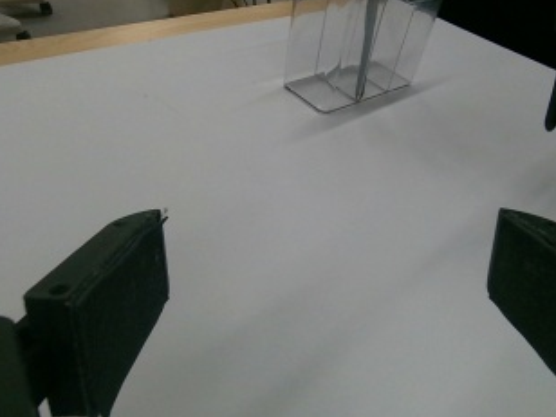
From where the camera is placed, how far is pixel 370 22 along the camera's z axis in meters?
0.294

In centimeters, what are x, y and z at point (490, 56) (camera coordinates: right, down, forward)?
(26.2, -18.7, 47.2)

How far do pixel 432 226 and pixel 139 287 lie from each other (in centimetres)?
21.3

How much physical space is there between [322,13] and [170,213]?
18.5cm

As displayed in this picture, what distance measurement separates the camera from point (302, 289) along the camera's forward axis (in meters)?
0.208

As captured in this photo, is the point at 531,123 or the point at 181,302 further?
the point at 531,123

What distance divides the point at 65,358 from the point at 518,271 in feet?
0.298

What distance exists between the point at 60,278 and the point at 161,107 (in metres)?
0.273

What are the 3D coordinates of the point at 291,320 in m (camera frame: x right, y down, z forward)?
(0.007, 0.055, 0.195)

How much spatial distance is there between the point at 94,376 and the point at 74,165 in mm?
225

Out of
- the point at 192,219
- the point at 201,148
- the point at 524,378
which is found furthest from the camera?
the point at 201,148

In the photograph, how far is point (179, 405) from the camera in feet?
0.531

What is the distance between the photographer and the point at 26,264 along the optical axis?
7.94 inches

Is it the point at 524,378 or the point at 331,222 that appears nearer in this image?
the point at 524,378

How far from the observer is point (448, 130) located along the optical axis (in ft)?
1.107

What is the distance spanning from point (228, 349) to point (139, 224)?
0.113 m

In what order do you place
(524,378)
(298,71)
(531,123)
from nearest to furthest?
(524,378) → (298,71) → (531,123)

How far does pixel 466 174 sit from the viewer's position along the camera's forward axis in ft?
0.968

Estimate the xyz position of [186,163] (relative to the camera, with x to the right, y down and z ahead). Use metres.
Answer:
(-0.062, -0.031, 0.271)

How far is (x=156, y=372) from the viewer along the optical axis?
6.71 inches

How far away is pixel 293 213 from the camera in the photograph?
247 mm

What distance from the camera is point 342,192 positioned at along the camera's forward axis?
26.6 cm
